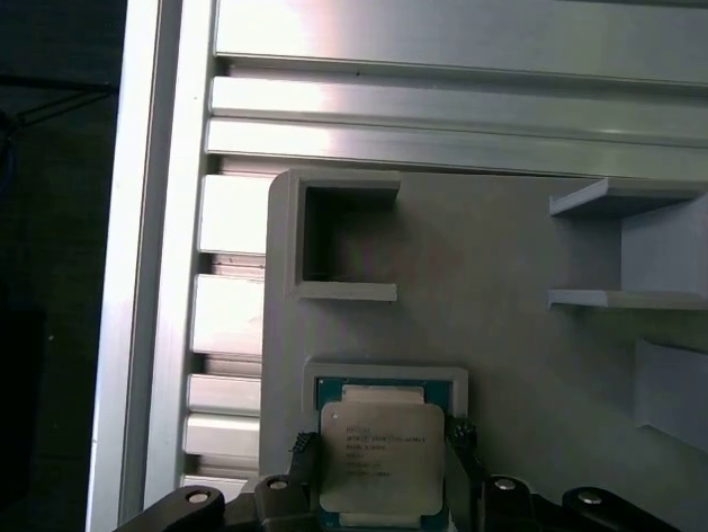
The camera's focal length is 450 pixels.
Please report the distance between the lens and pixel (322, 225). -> Pixel (322, 225) sits about 16.6 cm away.
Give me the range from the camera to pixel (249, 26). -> Looks like 18.1 cm.
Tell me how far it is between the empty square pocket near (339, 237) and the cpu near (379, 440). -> Close to 7.4 cm.
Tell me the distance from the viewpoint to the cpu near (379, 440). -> Around 15.0 cm.
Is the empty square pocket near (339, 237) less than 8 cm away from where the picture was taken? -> no
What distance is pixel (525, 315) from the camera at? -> Estimated at 16.7 cm.
